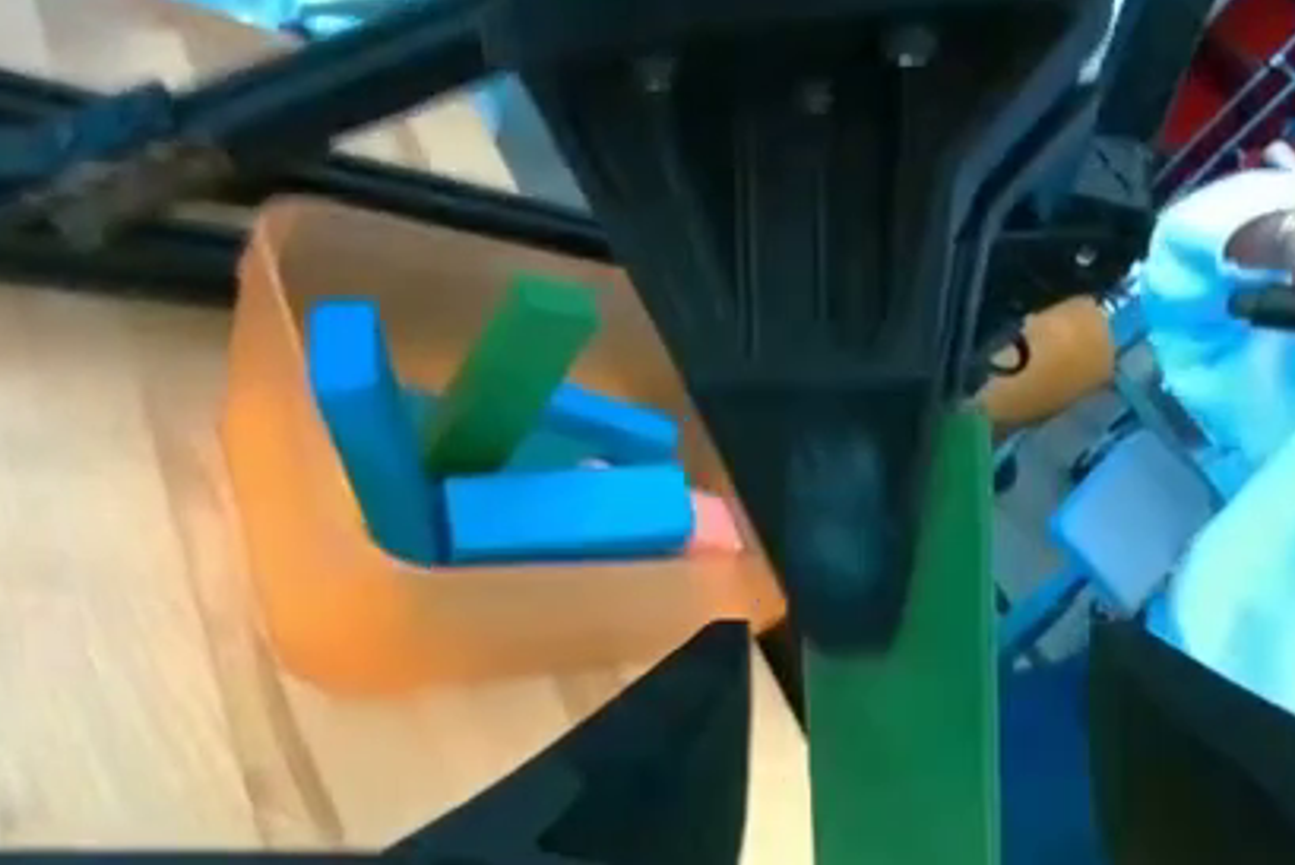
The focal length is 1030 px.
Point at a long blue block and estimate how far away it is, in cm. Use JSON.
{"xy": [634, 435], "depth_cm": 37.6}
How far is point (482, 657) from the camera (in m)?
0.285
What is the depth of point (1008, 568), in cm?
232.6
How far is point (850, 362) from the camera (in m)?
0.115
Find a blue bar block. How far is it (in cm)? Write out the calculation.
Location: (577, 514)
Edges: (446, 523), (693, 508)
Apparent size = √((693 - 446)² + (523 - 508)²) = 247 px
True size ≈ 7.4 cm
Depth = focal length · true size / apparent size = 1030 · 7.4 / 247 = 30.9 cm
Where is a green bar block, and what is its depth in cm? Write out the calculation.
Location: (900, 704)
Edges: (809, 697), (995, 691)
Apparent size = √((995 - 809)² + (697 - 691)²) = 186 px
True size ≈ 2.4 cm
Depth = focal length · true size / apparent size = 1030 · 2.4 / 186 = 13.3 cm
